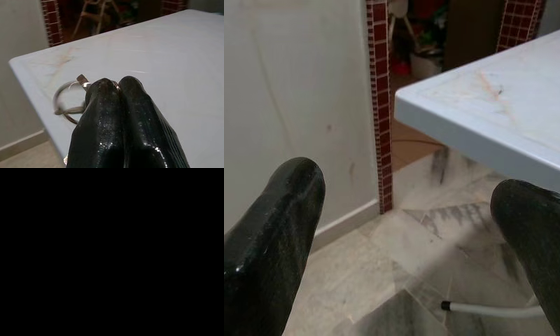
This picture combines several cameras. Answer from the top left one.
camera depth of pixel (35,20) - 85.7 centimeters
depth reading for pixel (24,43) - 87.3 centimeters
pixel (97,118) depth from viewpoint - 6.6 centimeters
